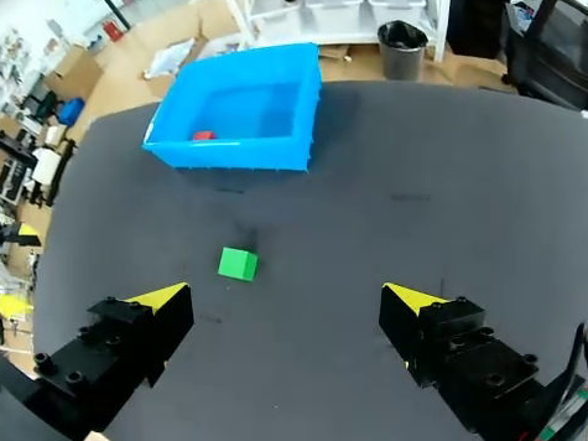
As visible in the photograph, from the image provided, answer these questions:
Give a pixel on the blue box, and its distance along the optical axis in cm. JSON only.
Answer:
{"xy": [232, 155], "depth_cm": 29.5}

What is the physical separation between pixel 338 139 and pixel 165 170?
0.27m

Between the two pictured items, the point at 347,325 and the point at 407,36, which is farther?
the point at 407,36

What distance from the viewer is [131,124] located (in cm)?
44.8

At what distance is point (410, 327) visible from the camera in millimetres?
89

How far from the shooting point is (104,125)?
0.48m

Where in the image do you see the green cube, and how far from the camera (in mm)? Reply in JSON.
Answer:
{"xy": [239, 264], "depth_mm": 264}

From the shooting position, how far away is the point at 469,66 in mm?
1062

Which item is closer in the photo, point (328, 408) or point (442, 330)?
point (442, 330)

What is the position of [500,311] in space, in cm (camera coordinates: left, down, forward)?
(-21.6, 10.3, 20.1)

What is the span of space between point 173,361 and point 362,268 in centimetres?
26.1

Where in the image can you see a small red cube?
(203, 135)

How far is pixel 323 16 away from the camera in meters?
1.04

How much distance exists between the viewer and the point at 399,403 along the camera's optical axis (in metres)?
0.20

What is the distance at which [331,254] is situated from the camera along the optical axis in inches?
10.69

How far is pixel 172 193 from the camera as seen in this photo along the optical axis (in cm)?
35.3

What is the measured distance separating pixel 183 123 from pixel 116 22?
13.800ft

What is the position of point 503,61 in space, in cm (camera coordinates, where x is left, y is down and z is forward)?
(-131.2, -94.8, 100.0)

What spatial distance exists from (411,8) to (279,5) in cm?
69.5

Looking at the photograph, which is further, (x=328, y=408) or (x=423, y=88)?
(x=423, y=88)
